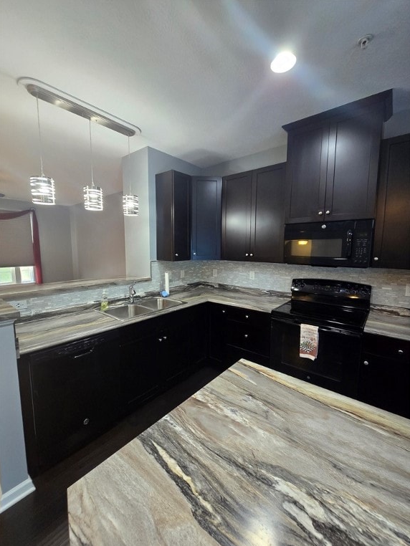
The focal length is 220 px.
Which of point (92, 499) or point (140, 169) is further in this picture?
point (140, 169)

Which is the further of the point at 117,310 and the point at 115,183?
the point at 115,183

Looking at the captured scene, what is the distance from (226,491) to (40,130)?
3084 millimetres

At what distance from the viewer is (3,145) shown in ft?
8.33

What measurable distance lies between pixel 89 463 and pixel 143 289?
64.0 inches

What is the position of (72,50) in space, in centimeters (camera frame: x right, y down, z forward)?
(-79, -132, 131)

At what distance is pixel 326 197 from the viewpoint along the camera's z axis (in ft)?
6.57

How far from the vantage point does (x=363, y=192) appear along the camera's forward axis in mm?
1853

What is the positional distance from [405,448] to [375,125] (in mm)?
2139

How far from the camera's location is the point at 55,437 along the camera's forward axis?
1.54 metres

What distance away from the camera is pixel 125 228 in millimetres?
3021

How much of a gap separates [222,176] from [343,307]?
209cm

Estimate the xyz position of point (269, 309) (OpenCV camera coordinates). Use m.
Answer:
(0.68, 0.38, 2.32)

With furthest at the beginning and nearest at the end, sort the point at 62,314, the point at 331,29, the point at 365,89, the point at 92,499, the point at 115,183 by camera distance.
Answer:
the point at 115,183 > the point at 62,314 > the point at 365,89 > the point at 331,29 > the point at 92,499

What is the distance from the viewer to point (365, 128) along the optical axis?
179cm

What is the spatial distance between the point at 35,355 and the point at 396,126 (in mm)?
3347

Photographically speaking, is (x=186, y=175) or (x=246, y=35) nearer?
(x=246, y=35)

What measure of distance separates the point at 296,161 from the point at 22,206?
6300 millimetres

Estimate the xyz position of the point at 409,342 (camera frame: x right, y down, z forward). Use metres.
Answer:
(1.47, 0.50, 1.59)

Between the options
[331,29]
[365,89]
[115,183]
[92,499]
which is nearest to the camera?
[92,499]

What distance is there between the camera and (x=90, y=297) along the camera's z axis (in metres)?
2.26

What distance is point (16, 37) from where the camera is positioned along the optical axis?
1.24 metres

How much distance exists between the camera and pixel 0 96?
5.62 feet
